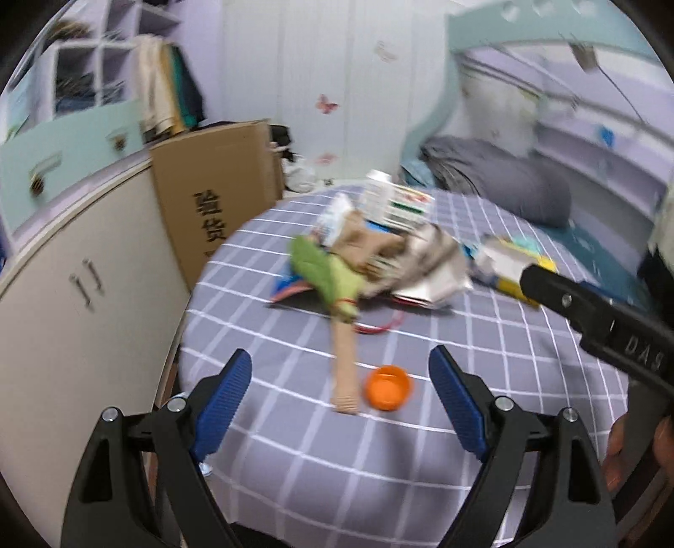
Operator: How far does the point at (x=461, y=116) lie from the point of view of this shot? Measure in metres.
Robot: 1.353 m
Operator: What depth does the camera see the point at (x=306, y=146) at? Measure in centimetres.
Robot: 143.7 cm
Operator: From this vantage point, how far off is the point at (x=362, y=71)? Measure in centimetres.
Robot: 115.9 cm
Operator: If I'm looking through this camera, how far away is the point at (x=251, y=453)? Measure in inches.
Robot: 5.0 in
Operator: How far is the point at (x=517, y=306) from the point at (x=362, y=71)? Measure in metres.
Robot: 1.576 m
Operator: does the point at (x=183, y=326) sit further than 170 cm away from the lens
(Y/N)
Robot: N
